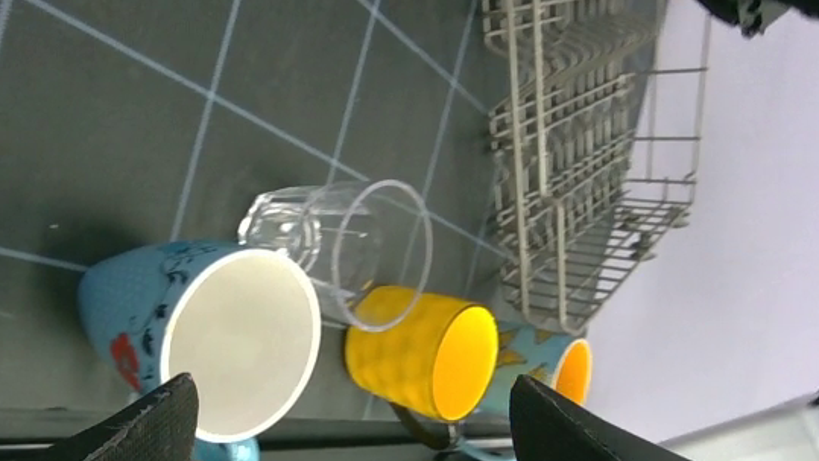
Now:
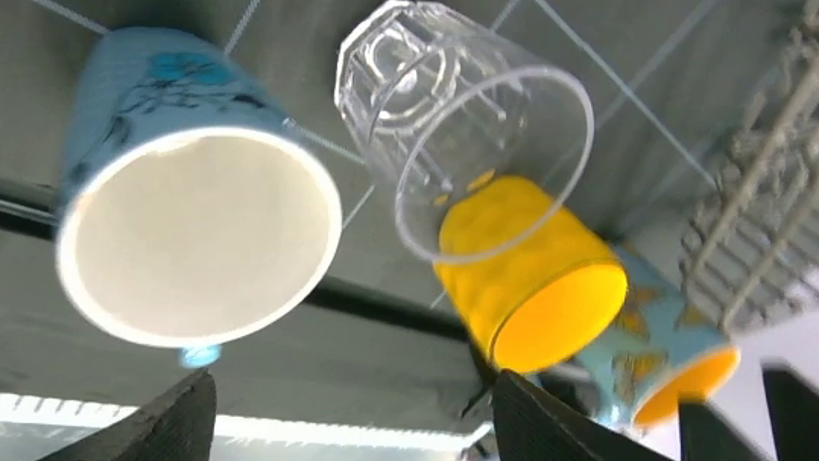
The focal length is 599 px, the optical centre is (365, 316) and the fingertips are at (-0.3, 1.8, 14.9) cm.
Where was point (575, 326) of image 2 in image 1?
[475, 366]
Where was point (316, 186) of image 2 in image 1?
[299, 284]
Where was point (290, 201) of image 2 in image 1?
[283, 306]
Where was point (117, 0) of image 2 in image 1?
[91, 245]
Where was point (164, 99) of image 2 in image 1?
[193, 254]
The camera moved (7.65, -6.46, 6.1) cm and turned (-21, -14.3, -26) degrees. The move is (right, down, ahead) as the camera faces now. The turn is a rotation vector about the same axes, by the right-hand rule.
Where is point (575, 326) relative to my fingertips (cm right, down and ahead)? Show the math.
In image 1: (475, 366)
Lens distortion: small
With the camera's turn undone = (475, 366) rotated by (21, 14.3, 26) degrees = (656, 229)
Parallax in y = 229 - 326 = -97 px
Pixels from centre = 229 - 316 = -87 px
Depth = (focal length × move down - pixels from centre × move ahead) / parallax = (599 × (-6.46) - (-87) × 6.1) / (-97) = (-3869.54 - (-530.7)) / (-97) = -3338.84 / (-97) = 34.4 cm
Right of the camera = (x - centre x) × depth / focal length = (575 - 365) × 34.4 / 599 = 12.1 cm
Down from the camera = (y - centre y) × depth / focal length = (326 - 316) × 34.4 / 599 = 0.6 cm
Offset = (right, down, depth) - fingertips = (12.1, 0.6, 34.4) - (-0.3, 1.8, 14.9) = (12.4, -1.2, 19.5) cm
Between the fingers? no
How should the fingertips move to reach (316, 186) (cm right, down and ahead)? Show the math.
In image 1: (299, 284)
Lens distortion: small
With the camera's turn undone = (299, 284) rotated by (21, 14.3, 26) degrees = (523, 61)
Parallax in x = 523 - 316 = 207 px
Pixels from centre = 523 - 365 = 158 px
Depth = (focal length × move right - pixels from centre × move ahead) / parallax = (599 × 7.65 - 158 × 6.1) / 207 = (4582.35 - 963.8) / 207 = 3618.55 / 207 = 17.5 cm
Right of the camera = (x - centre x) × depth / focal length = (316 - 365) × 17.5 / 599 = -1.4 cm
Down from the camera = (y - centre y) × depth / focal length = (186 - 316) × 17.5 / 599 = -3.8 cm
Offset = (right, down, depth) - fingertips = (-1.4, -3.8, 17.5) - (-0.3, 1.8, 14.9) = (-1.1, -5.6, 2.6) cm
Between the fingers? no
